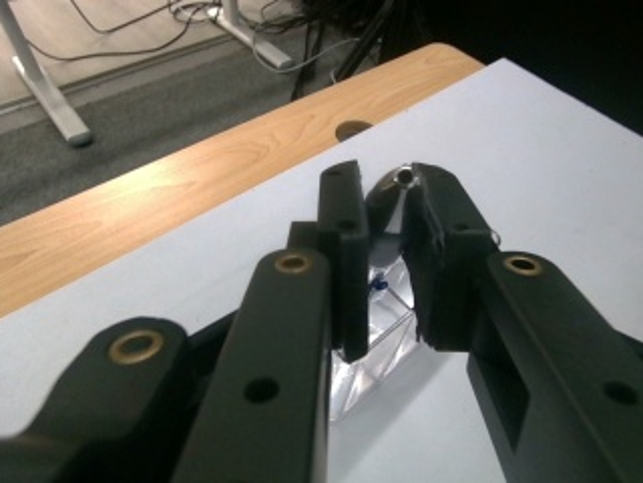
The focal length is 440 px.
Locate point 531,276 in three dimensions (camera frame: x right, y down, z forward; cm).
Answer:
(3.6, 0.6, 7.1)

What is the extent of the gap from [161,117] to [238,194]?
118.2cm

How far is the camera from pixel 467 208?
88mm

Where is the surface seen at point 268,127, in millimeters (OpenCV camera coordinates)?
(-55, -119, 459)

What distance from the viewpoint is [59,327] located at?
0.287 metres

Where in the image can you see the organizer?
[382,341]

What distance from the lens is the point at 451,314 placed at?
86mm

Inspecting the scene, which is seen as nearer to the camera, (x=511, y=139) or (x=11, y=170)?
(x=511, y=139)

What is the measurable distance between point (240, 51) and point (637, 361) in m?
1.891

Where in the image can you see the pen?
[404,178]

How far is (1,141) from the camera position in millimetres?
1291

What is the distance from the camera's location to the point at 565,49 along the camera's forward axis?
0.934m

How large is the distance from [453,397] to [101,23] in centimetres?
199.3

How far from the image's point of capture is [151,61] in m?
1.624

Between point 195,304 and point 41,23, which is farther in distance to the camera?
point 41,23

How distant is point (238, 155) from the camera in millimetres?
429

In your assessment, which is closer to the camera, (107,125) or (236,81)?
(107,125)

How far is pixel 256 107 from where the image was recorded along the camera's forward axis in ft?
4.995

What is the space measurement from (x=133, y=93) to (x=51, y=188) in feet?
1.558
